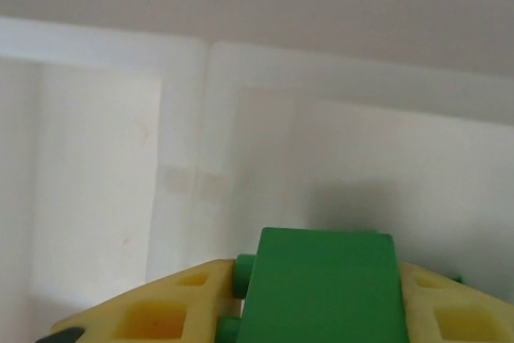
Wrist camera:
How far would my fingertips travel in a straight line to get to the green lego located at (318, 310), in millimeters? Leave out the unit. 20
